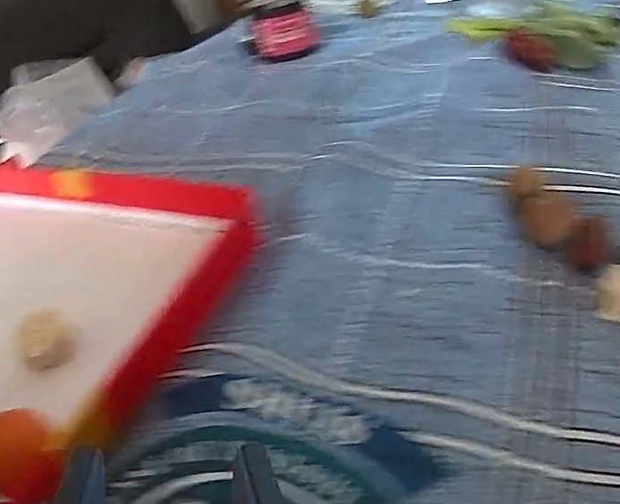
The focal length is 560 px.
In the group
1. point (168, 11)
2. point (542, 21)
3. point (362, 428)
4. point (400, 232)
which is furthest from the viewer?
point (168, 11)

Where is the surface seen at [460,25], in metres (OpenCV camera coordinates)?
(0.145, -0.202, 0.460)

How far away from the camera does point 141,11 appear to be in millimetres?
1237

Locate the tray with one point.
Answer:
(216, 244)

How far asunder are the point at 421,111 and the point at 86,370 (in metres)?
0.254

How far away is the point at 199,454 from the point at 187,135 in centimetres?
26.1

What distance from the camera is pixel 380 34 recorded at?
0.484 meters

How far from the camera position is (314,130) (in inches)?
13.73

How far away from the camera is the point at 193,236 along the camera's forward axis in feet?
0.890

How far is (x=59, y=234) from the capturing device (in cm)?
29.1

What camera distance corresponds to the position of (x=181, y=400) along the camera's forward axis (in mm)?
190

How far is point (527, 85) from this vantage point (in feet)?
1.169

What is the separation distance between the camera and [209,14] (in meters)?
1.644

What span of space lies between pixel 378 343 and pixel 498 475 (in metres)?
0.069

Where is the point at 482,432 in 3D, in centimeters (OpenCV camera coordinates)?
(5.8, 5.5, 16.8)

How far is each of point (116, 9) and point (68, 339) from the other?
1207mm

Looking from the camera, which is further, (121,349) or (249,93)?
(249,93)

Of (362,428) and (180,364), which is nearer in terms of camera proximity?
(362,428)
